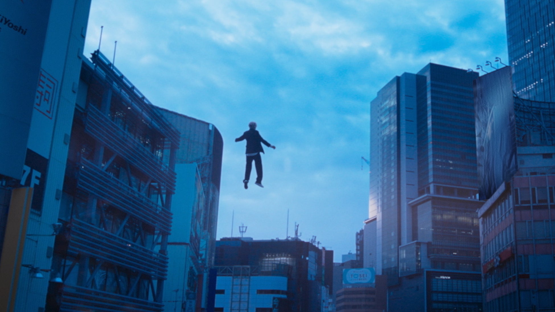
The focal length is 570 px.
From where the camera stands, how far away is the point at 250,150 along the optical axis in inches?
728

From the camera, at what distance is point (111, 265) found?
1884 inches

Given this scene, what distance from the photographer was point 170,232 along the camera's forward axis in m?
58.1

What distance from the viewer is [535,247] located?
57.7 meters

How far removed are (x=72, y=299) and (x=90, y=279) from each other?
3.73 m

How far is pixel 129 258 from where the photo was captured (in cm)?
4850

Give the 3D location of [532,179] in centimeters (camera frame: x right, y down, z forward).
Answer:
(2681, 245, 5941)

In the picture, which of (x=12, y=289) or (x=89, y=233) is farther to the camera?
(x=89, y=233)

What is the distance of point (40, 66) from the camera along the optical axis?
104ft

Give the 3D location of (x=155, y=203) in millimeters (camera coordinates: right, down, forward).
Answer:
(-12080, 4680, 56000)

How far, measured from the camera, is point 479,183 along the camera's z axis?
240ft

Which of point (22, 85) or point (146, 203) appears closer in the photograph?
point (22, 85)

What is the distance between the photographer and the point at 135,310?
49.5m

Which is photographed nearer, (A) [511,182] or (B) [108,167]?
(B) [108,167]

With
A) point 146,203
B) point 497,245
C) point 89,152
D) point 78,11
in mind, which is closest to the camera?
point 78,11

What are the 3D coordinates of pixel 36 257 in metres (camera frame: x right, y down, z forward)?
(-13.91, 5.86, 32.69)

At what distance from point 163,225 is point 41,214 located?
2392 centimetres

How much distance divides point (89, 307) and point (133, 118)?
18.3 metres

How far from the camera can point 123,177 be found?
50.8 m

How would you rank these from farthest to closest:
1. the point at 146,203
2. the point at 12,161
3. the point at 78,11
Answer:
1. the point at 146,203
2. the point at 78,11
3. the point at 12,161

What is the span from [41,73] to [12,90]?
170 inches

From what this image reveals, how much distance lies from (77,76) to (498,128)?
161ft

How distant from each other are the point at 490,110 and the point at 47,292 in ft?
180
